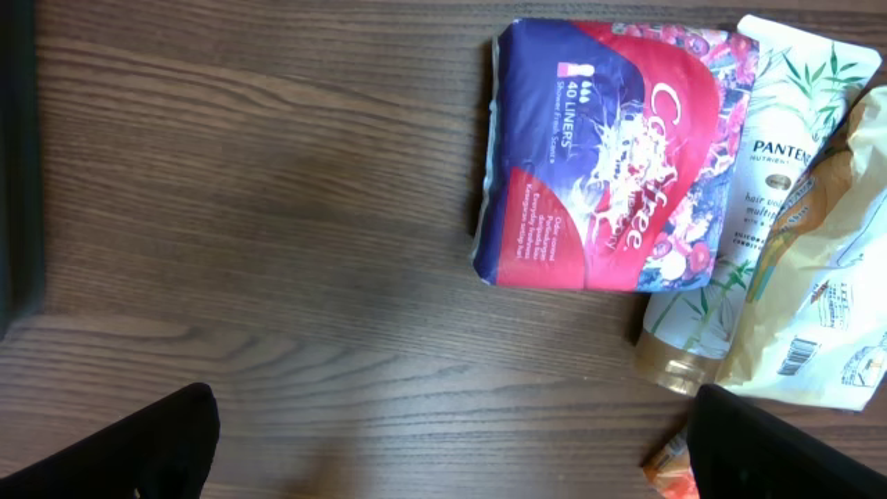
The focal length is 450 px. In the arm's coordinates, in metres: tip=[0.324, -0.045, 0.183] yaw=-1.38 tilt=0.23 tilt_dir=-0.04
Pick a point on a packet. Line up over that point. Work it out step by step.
Packet: pixel (620, 101)
Spot straight below the gripper: (427, 233)
Gap right in the picture ≈ 0.089 m
Gap up in the picture ≈ 0.075 m
Picture right, in the arm's axes = (cos(yaw), sin(yaw)) = (cos(-1.38), sin(-1.38)) = (0.190, -0.982)
Picture up, in the arm's axes = (-sin(yaw), cos(yaw)) = (0.982, 0.190)
Move = gap right × picture right + gap up × picture up = 0.089 × (0.190, -0.982) + 0.075 × (0.982, 0.190) = (0.091, -0.073) m
New position = tip + move = (0.324, -0.045) + (0.091, -0.073) = (0.415, -0.118) m
Distance to move = √(0.091² + (-0.073)²) = 0.117 m
Lined up before moving (within 0.02 m)? 0.117 ≥ 0.02, so no
